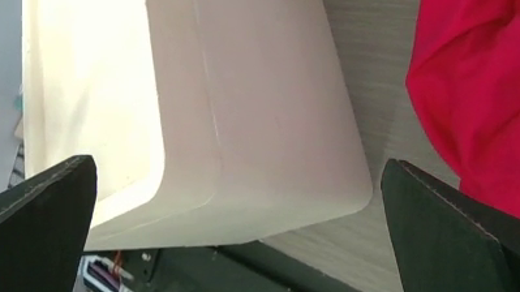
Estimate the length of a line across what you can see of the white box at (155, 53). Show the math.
Actual size ≈ 31.1 cm
Endpoints: (24, 89), (322, 8)
Size in the image = sqrt((322 - 24)^2 + (89 - 8)^2) = 309 px
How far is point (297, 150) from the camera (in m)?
0.42
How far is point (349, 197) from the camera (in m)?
0.47
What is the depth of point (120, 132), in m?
0.38
